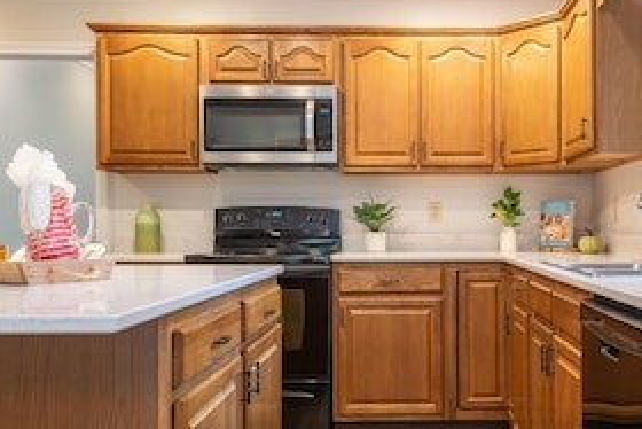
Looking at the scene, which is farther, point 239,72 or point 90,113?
point 90,113

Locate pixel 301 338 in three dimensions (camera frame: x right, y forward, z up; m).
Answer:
(-0.11, 3.37, -0.62)

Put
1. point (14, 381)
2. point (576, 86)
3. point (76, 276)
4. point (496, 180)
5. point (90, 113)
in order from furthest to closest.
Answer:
point (90, 113) > point (496, 180) > point (576, 86) > point (76, 276) > point (14, 381)

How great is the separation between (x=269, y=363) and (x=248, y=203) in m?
1.86

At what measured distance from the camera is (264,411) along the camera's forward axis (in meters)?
2.22

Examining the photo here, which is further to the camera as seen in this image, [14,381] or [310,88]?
[310,88]

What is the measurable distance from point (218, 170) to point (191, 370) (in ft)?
8.50

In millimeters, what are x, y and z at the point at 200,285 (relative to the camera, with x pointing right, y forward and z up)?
(-281, 1561, -166)

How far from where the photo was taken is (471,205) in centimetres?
410

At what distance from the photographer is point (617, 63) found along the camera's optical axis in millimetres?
3059

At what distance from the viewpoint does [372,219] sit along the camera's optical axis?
3917mm

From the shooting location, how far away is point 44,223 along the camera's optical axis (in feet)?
5.28

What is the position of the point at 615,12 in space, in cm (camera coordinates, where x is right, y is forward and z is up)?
(125, 306, 86)

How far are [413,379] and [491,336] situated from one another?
443 millimetres

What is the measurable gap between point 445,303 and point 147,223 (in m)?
1.73

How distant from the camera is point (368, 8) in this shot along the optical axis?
4.06 m

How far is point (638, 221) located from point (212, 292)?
2.53m

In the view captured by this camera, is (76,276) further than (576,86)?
No

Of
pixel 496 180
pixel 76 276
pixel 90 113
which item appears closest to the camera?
pixel 76 276

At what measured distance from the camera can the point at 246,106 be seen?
369 cm

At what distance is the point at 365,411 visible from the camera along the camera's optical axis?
134 inches

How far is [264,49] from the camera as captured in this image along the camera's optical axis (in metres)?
3.75

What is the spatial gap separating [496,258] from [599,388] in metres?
1.77
